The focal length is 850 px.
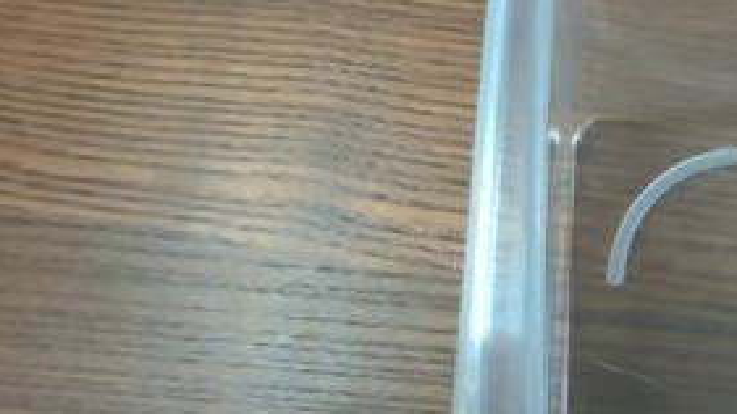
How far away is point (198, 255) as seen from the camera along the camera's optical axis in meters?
0.182

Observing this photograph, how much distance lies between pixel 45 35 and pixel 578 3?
4.56 inches

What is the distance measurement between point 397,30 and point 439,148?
0.091 ft

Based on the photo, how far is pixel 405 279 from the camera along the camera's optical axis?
17.3cm

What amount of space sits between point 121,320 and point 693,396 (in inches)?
4.54

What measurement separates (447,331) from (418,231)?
0.069 ft

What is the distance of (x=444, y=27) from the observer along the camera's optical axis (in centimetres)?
18.2

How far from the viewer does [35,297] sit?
7.36 inches

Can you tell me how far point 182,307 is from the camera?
0.181m

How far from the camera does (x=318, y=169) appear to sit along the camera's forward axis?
18.1cm

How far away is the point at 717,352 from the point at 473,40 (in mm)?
81

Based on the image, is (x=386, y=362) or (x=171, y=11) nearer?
(x=386, y=362)

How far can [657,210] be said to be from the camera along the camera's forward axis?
6.50 inches

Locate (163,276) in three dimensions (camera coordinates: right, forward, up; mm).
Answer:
(-41, 183, -14)

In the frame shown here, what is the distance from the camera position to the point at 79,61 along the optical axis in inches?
7.68

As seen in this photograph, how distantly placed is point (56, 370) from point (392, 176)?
0.078 metres

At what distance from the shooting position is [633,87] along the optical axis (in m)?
0.170

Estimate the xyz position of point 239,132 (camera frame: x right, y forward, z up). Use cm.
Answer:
(-2.6, 18.5, 1.6)

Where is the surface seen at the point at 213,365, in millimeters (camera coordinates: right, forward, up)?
(-30, 177, -32)
